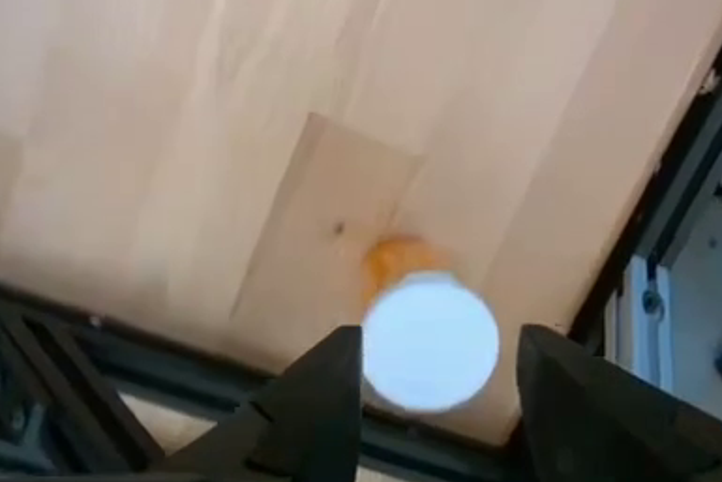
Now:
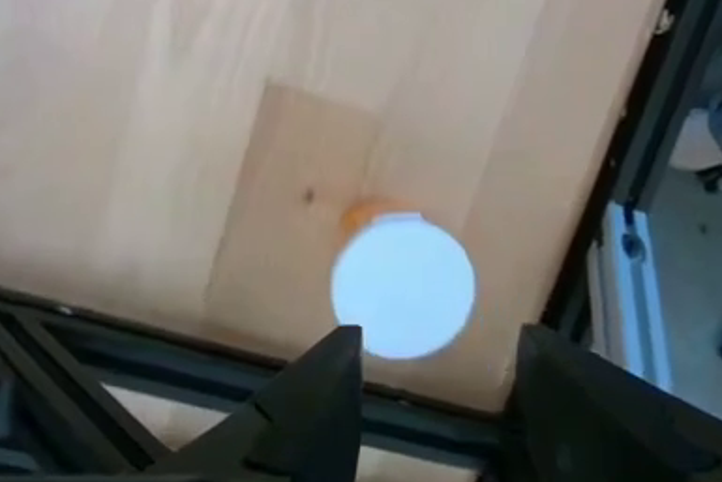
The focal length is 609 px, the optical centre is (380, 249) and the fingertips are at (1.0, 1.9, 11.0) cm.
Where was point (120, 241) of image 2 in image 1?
[151, 257]
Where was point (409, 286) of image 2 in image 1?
[433, 342]
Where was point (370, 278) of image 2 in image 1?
[396, 332]
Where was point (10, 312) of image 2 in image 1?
[42, 322]
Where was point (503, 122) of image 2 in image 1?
[538, 169]
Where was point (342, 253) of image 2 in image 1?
[371, 306]
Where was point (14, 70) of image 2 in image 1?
[59, 85]
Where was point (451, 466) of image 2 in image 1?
out of view
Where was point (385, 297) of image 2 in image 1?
[409, 350]
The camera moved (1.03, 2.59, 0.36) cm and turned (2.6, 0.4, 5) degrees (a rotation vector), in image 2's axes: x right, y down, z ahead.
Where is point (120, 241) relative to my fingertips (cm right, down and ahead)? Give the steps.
Match in image 1: (151, 257)
Lens distortion: small
With the camera's turn undone = (151, 257) rotated by (-2.6, -0.4, -5) degrees = (148, 305)
Shift in y = 305 - 241 = 64 px
Pixels from centre = 305 - 249 = 56 px
Depth = (focal length * move down - pixels from centre * move ahead) / shift = (609 * 2.59 - 56 * 0.36) / 64 = (1577.31 - 20.16) / 64 = 1557.15 / 64 = 24.3 cm
Right of the camera = (x - centre x) * depth / focal length = (120 - 380) * 24.3 / 609 = -10.4 cm
Down from the camera = (y - centre y) * depth / focal length = (241 - 249) * 24.3 / 609 = -0.3 cm
Offset = (right, down, depth) - fingertips = (-10.4, -0.3, 24.3) - (1.0, 1.9, 11.0) = (-11.4, -2.2, 13.3) cm
Is that point where the fingertips would close? no
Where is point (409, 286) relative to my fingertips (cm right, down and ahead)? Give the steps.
Match in image 1: (433, 342)
Lens distortion: small
With the camera's turn undone = (433, 342) rotated by (-2.6, -0.4, -5) degrees = (438, 366)
Shift in y = 366 - 286 = 80 px
Pixels from centre = 366 - 249 = 117 px
Depth = (focal length * move down - pixels from centre * move ahead) / shift = (609 * 2.59 - 117 * 0.36) / 80 = (1577.31 - 42.12) / 80 = 1535.19 / 80 = 19.2 cm
Right of the camera = (x - centre x) * depth / focal length = (409 - 380) * 19.2 / 609 = 0.9 cm
Down from the camera = (y - centre y) * depth / focal length = (286 - 249) * 19.2 / 609 = 1.2 cm
Offset = (right, down, depth) - fingertips = (0.9, 1.2, 19.2) - (1.0, 1.9, 11.0) = (-0.1, -0.7, 8.2) cm
Is that point where the fingertips would close? no
